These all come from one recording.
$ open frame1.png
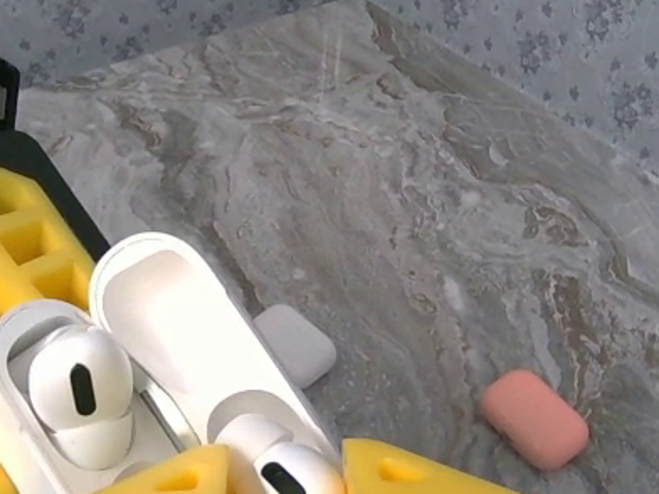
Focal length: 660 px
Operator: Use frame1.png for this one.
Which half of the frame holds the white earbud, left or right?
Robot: Left.
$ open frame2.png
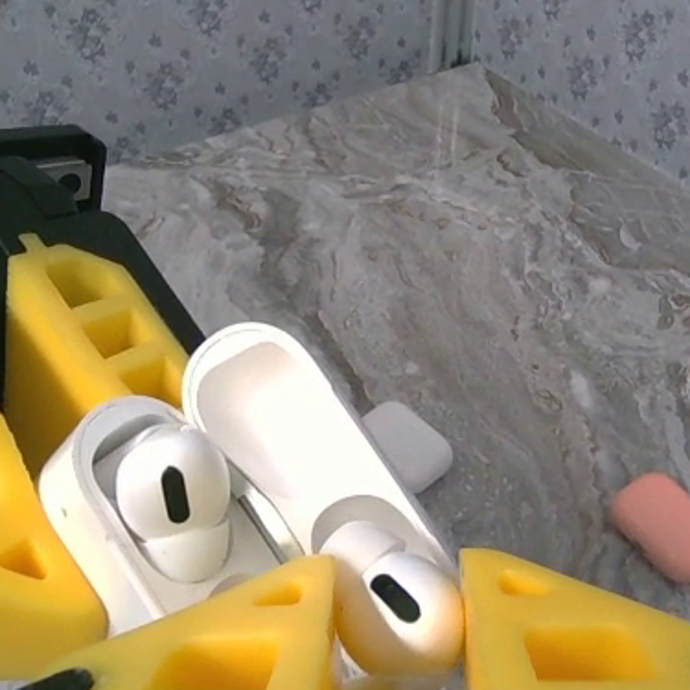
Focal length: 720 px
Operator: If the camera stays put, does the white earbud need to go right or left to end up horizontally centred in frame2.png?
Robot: Right.
